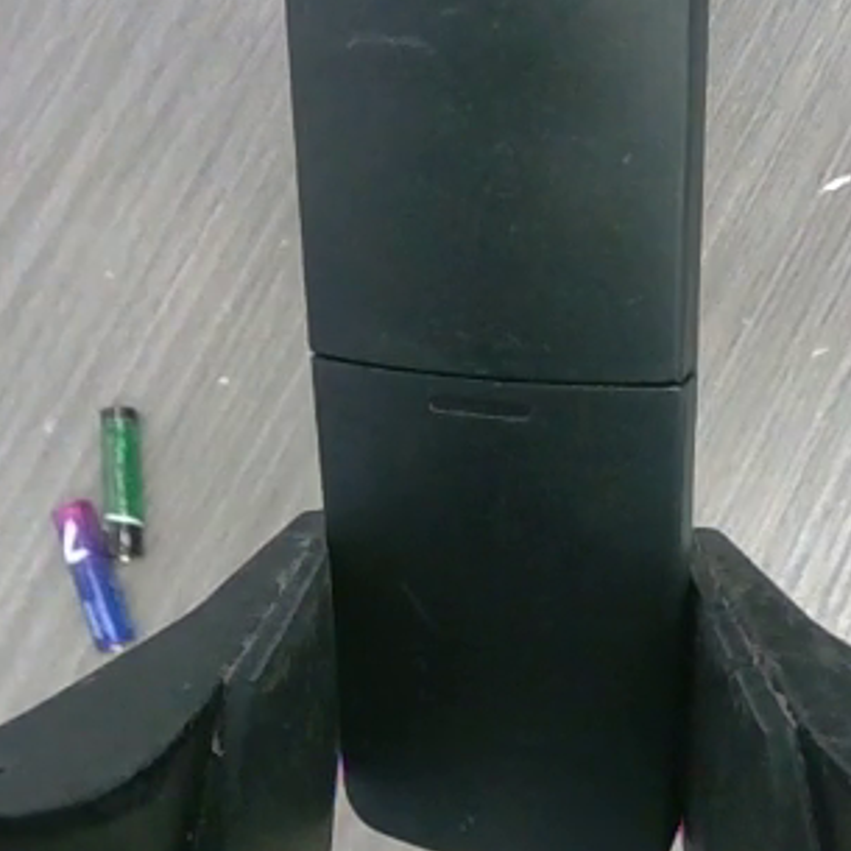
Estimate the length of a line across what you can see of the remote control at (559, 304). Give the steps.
Actual size ~ 3.7 cm
Opposite edges: (308, 304), (696, 304)
Apparent size = 696 - 308 = 388 px
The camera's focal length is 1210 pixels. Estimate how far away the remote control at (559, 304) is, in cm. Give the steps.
Depth = focal length * actual size / apparent size = 1210 * 3.7 / 388 = 11.5 cm
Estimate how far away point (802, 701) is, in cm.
8.8
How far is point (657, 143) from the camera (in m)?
0.106
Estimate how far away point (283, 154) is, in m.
0.361
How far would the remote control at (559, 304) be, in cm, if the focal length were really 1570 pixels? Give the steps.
Depth = focal length * actual size / apparent size = 1570 * 3.7 / 388 = 15.0 cm
